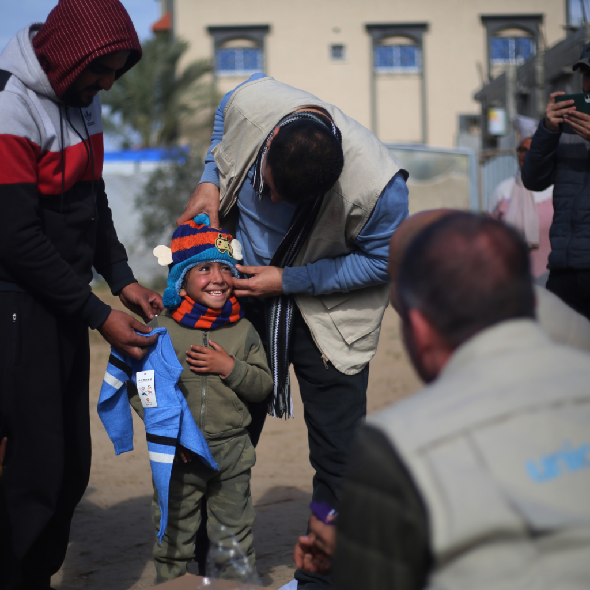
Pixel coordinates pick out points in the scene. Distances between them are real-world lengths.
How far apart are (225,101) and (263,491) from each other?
2778 millimetres

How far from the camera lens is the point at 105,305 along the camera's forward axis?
95.0 inches

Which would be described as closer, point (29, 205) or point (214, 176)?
point (29, 205)

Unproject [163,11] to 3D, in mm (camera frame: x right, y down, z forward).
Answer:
(-6200, -13364, 30859)

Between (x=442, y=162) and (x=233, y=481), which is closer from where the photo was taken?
(x=233, y=481)

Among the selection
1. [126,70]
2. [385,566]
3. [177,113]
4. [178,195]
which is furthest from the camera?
[177,113]

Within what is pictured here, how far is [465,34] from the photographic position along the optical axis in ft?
86.8

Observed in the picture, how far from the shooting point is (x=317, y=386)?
2875 millimetres

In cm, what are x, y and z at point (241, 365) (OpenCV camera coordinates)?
(-23, 30, 279)

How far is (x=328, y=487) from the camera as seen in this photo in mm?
2861

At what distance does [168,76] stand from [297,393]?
17969 millimetres

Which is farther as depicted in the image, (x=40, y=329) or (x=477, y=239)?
(x=40, y=329)

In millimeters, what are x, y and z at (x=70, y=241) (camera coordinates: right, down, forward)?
(-839, -199, 2449)

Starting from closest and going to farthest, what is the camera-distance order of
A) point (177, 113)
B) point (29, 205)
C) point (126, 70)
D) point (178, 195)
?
point (29, 205) → point (126, 70) → point (178, 195) → point (177, 113)

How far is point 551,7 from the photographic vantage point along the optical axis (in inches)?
1049

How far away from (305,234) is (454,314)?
65.2 inches

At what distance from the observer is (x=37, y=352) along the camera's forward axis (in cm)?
236

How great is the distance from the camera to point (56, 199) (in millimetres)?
2377

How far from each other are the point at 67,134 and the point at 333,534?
1719 millimetres

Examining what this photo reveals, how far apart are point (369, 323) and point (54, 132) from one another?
147 centimetres

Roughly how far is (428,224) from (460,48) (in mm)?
27505

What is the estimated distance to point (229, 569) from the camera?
2.42m

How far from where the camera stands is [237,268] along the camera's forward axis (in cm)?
281
